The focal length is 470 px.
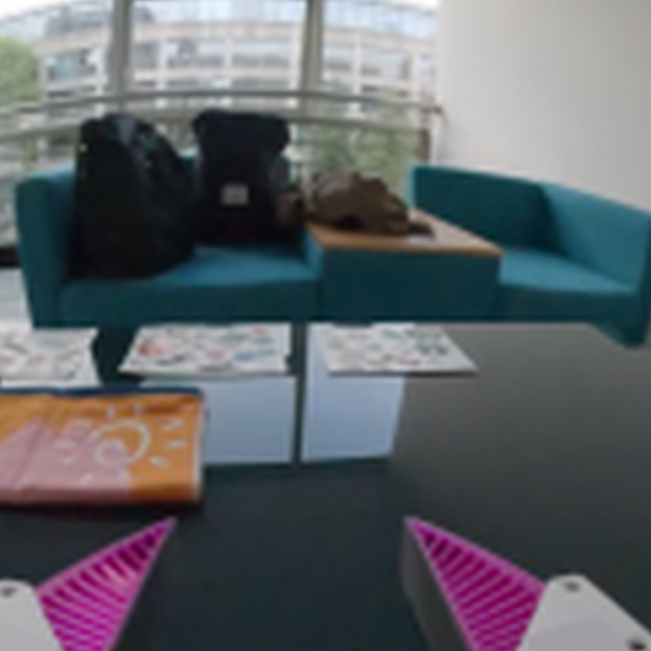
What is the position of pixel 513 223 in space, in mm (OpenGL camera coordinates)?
(737, 398, -1702)

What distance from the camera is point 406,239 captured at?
1105mm

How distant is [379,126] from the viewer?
2850mm

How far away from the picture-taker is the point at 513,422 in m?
0.51

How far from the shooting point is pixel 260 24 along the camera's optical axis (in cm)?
259.0

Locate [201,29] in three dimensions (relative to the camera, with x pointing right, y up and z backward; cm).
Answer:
(-74.8, 193.1, -253.4)

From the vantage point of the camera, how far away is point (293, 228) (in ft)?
4.23

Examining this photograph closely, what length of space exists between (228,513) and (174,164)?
41.10 inches

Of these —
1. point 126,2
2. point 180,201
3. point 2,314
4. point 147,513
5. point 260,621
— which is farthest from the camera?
point 126,2

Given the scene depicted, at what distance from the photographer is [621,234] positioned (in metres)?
1.29

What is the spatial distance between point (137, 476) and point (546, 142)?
6.637ft

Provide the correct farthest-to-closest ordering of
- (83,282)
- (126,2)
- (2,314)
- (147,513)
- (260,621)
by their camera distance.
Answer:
(126,2) > (2,314) > (83,282) > (147,513) > (260,621)

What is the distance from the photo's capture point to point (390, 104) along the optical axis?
109.67 inches

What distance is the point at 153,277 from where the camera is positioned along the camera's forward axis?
1020mm

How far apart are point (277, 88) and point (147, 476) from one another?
2.93 meters

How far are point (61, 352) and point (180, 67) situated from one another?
270.9cm

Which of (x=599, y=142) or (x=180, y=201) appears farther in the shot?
(x=599, y=142)

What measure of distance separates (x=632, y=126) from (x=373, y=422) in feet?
4.90

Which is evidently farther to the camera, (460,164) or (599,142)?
(460,164)

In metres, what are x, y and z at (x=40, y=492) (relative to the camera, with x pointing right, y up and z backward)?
(-0.237, -0.140, -0.325)

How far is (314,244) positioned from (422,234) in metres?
0.28

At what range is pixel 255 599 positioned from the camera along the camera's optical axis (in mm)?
277
